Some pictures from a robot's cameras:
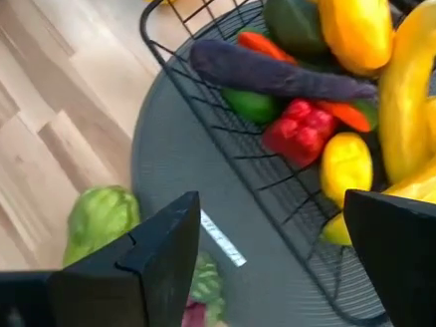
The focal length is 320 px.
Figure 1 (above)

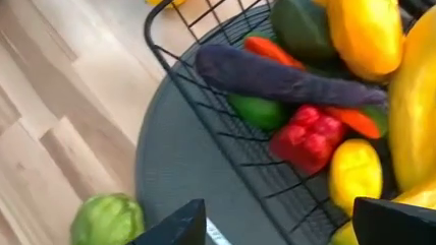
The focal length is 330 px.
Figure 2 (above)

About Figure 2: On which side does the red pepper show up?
Right
